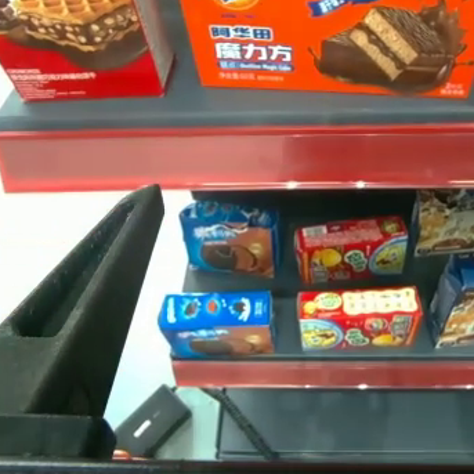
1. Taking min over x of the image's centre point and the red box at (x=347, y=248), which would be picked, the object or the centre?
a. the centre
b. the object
a
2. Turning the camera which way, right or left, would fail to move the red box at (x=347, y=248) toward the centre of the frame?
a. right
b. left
b
